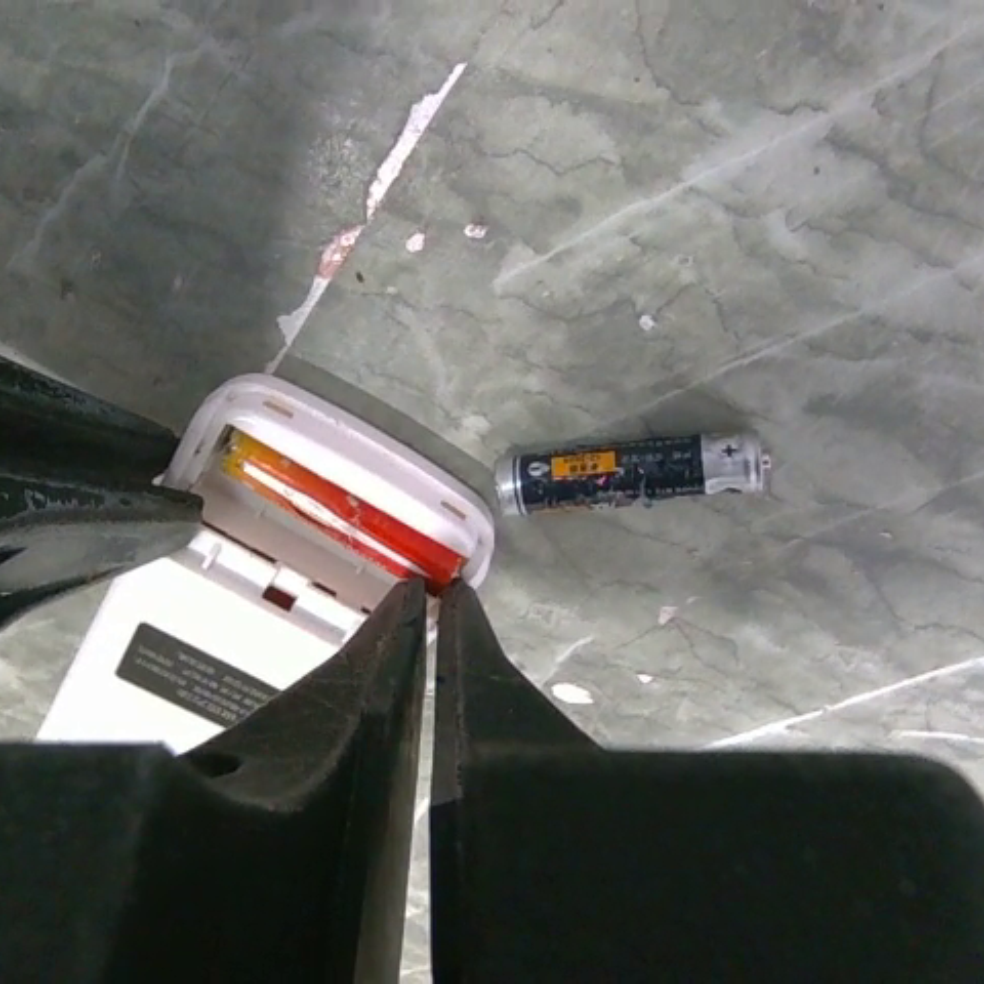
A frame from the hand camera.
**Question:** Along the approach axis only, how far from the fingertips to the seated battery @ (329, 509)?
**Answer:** 0.5 inches

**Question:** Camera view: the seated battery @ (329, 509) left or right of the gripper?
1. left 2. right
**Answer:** 1. left

